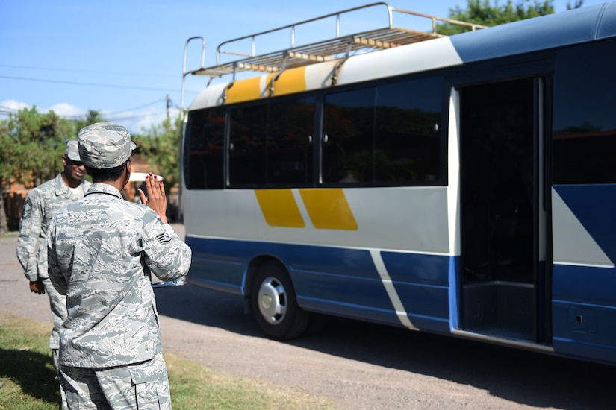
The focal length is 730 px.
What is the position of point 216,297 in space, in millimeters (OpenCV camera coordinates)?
(-1491, 1509, 11977)

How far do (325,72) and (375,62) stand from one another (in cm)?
80

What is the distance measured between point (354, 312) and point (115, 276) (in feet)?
15.3

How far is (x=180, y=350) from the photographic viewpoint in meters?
7.88

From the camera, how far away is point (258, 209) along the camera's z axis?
8.75 meters

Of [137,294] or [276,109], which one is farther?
[276,109]

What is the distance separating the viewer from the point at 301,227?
26.7 feet

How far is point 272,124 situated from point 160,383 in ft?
18.8

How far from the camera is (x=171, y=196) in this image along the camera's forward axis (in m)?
40.1

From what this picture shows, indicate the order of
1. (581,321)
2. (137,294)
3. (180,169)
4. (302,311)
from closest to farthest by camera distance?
(137,294) < (581,321) < (302,311) < (180,169)

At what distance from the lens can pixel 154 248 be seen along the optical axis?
3.19 meters

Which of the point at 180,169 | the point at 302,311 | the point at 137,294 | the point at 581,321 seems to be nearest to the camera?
the point at 137,294

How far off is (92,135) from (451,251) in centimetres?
405

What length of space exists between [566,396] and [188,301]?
6725 millimetres

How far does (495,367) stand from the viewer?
7.11 m

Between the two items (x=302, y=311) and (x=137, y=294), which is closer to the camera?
(x=137, y=294)

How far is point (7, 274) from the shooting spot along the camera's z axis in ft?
50.2

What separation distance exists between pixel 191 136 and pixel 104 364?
7.10 m

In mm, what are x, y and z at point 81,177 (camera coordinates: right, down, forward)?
(-1940, -239, 6254)

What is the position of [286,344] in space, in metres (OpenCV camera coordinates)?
(-0.25, 1.61, 8.48)

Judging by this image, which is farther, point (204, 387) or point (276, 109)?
point (276, 109)

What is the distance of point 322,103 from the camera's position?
8.05 m

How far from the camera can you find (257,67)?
997cm
